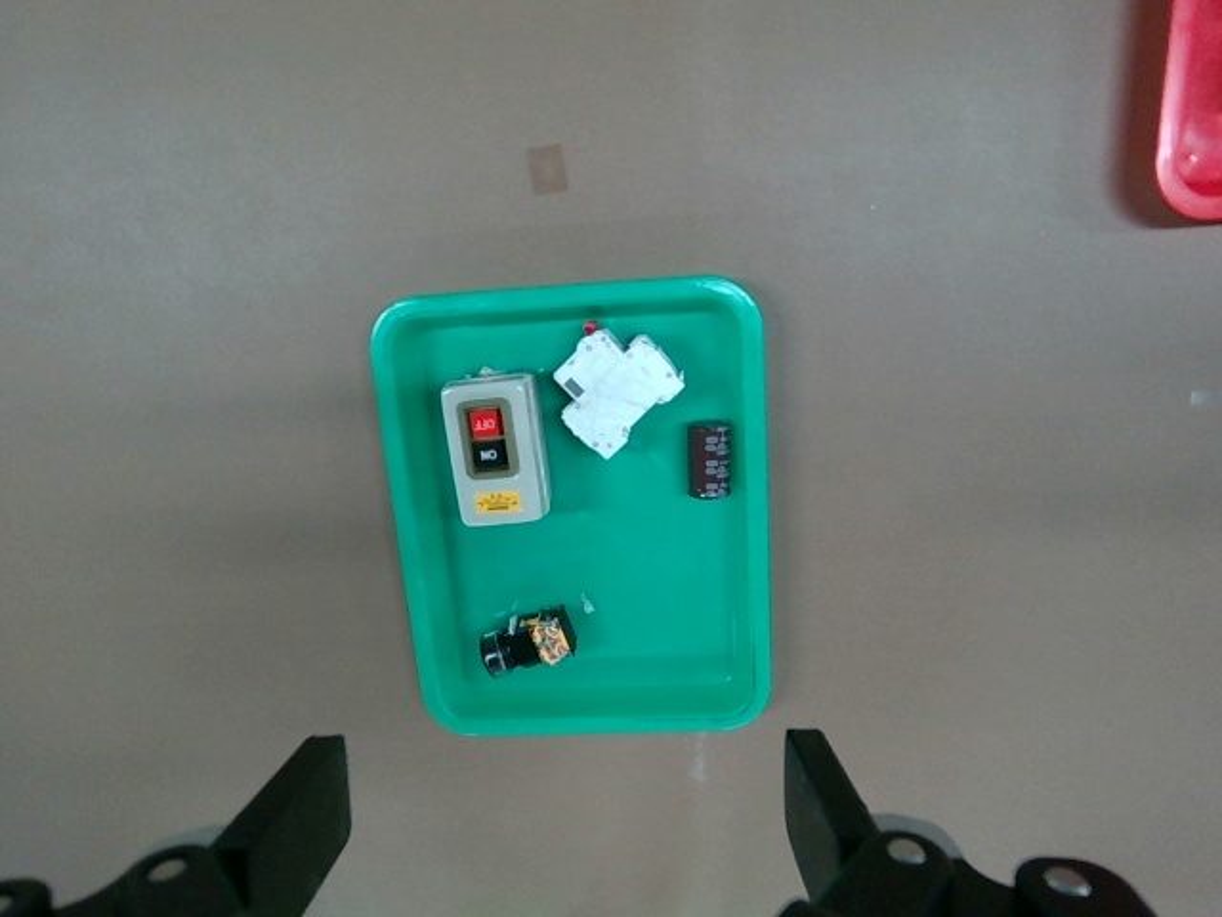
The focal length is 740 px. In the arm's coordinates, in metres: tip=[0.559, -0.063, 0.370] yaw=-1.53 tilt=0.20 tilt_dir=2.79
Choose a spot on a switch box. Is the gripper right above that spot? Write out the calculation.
Switch box: pixel (493, 421)
Where the gripper would land: (641, 413)
Gap right in the image ≈ -0.095 m
Gap up in the image ≈ 0.005 m
Image right, in the arm's axes = (cos(yaw), sin(yaw)) = (cos(-1.53), sin(-1.53)) = (0.041, -0.999)
Image up, in the arm's axes = (-sin(yaw), cos(yaw)) = (0.999, 0.041)
Move = gap right * image right + gap up * image up = -0.095 * (0.041, -0.999) + 0.005 * (0.999, 0.041) = (0.001, 0.095) m
Target = tip + move = (0.559, -0.063) + (0.001, 0.095) = (0.560, 0.032) m
Length of the move = sqrt(0.001^2 + 0.095^2) = 0.095 m
Lined up (within 0.02 m)? 0.095 >= 0.02, so no
